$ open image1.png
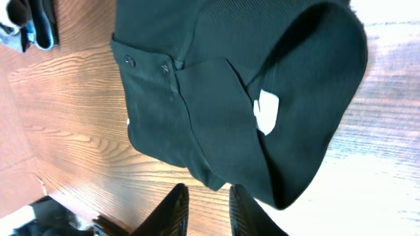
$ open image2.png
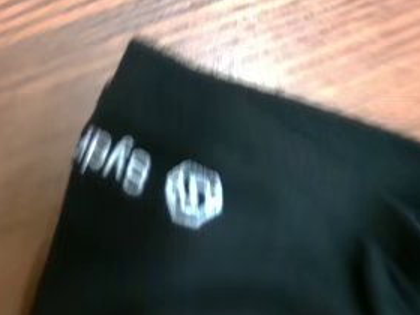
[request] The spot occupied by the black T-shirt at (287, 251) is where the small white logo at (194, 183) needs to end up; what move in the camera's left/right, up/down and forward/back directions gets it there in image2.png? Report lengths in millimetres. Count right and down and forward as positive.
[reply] +31, +22, +7
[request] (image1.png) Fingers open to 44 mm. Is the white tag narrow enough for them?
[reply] Yep.
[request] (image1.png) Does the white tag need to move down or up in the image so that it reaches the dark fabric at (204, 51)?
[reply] up
